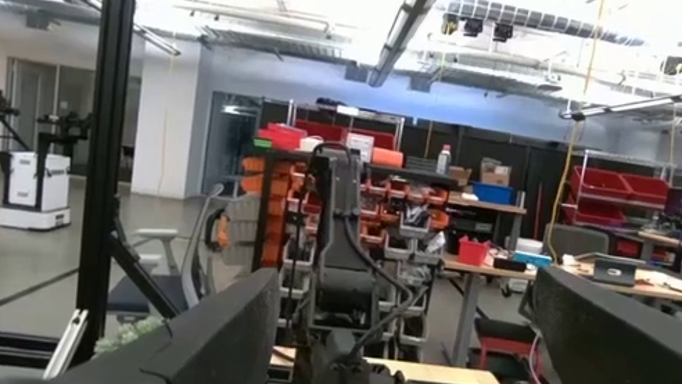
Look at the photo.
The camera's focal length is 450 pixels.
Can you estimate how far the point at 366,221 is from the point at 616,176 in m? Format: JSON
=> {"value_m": 3.40}
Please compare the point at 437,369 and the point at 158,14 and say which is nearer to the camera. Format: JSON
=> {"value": "point at 437,369"}
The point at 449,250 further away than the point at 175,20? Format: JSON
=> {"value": false}
